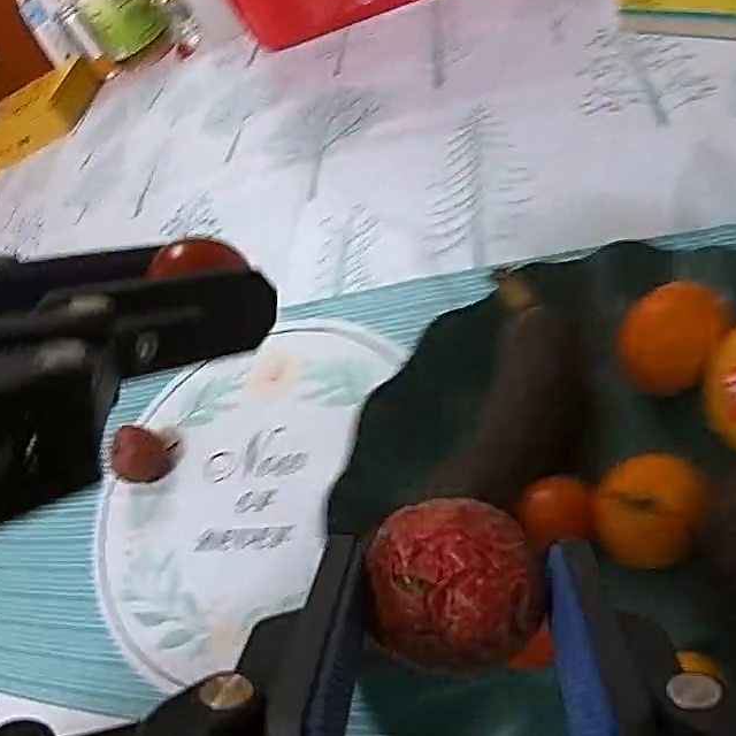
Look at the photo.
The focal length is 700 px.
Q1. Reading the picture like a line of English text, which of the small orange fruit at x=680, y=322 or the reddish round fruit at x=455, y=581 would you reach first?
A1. the reddish round fruit

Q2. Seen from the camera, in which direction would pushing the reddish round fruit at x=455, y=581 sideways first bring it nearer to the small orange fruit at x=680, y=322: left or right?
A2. right

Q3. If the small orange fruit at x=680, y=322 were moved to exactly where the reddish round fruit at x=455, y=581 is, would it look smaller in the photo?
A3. no

